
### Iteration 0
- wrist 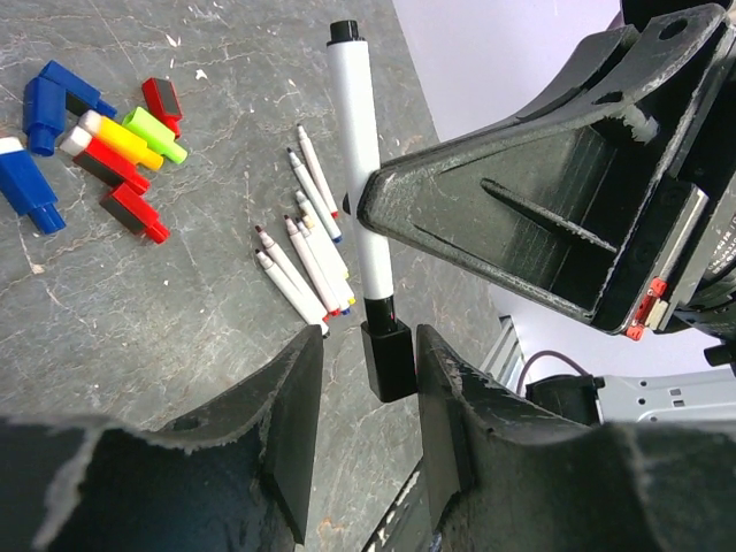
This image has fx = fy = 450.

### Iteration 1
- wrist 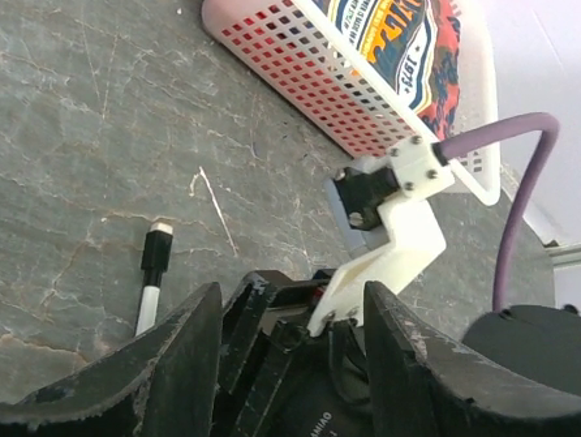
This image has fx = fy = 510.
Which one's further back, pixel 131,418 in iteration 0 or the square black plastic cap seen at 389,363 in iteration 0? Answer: Between pixel 131,418 in iteration 0 and the square black plastic cap seen at 389,363 in iteration 0, the one lying at greater depth is pixel 131,418 in iteration 0.
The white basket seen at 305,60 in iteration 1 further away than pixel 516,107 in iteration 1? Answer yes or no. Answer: no
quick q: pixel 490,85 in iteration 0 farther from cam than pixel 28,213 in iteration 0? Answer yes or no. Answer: yes
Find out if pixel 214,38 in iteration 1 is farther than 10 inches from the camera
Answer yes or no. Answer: yes
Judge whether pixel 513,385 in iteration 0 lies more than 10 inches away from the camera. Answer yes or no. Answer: yes
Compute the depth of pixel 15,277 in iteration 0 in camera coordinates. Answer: Pixel 15,277 in iteration 0 lies at roughly 7.1 inches from the camera.
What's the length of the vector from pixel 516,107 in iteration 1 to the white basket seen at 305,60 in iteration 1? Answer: The real-world distance between pixel 516,107 in iteration 1 and the white basket seen at 305,60 in iteration 1 is approximately 18.2 inches.
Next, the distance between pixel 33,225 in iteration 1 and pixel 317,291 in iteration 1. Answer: distance from pixel 33,225 in iteration 1 to pixel 317,291 in iteration 1 is roughly 6.2 inches
